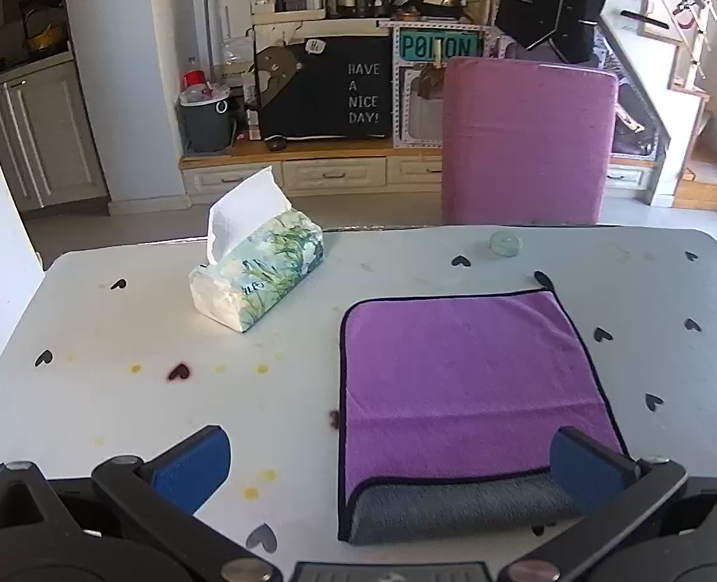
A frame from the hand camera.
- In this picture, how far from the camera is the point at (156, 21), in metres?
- Roughly 1.75 m
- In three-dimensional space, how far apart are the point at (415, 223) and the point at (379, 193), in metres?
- Roughly 0.30 m
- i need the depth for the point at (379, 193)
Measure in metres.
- Roughly 2.30 m
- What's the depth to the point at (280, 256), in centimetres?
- Roughly 60 cm
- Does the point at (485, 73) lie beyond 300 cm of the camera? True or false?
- False
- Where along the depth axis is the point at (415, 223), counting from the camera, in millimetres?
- Roughly 2096 mm
